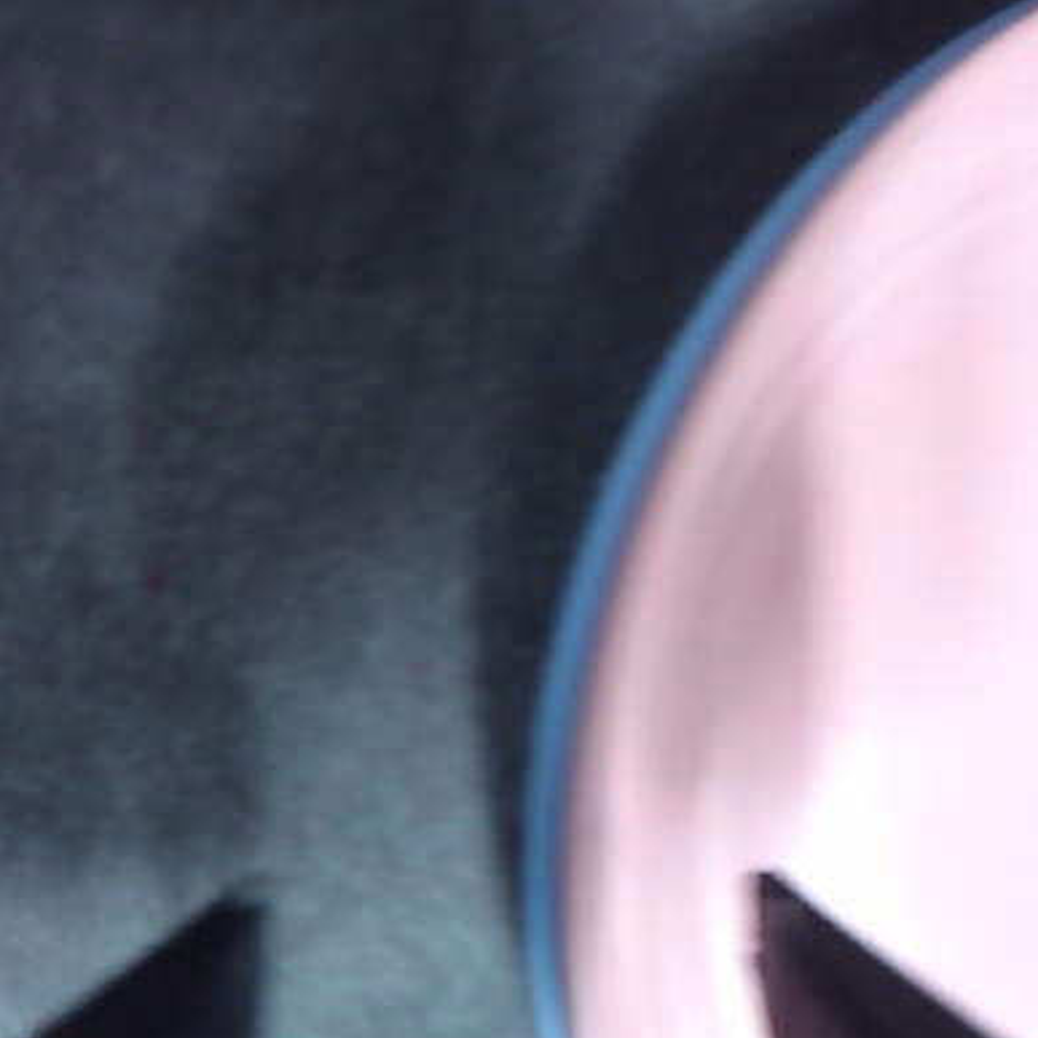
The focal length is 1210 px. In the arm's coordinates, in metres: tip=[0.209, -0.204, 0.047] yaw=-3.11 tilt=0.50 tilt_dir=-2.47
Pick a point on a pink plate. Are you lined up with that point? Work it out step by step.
Pink plate: pixel (977, 626)
Going straight down, the gripper lands at: (429, 851)
Gap right in the picture ~ 0.074 m
Gap up in the picture ~ 0.026 m
Picture right, in the arm's axes = (cos(yaw), sin(yaw)) = (cos(-3.11), sin(-3.11)) = (-1.000, -0.032)
Picture up, in the arm's axes = (-sin(yaw), cos(yaw)) = (0.032, -1.000)
Move = gap right * picture right + gap up * picture up = 0.074 * (-1.000, -0.032) + 0.026 * (0.032, -1.000) = (-0.073, -0.028) m
Goal = tip + move = (0.209, -0.204) + (-0.073, -0.028) = (0.136, -0.232) m
Distance to move = sqrt((-0.073)**2 + (-0.028)**2) = 0.078 m
Lined up (within 0.02 m)? 0.078 >= 0.02, so no
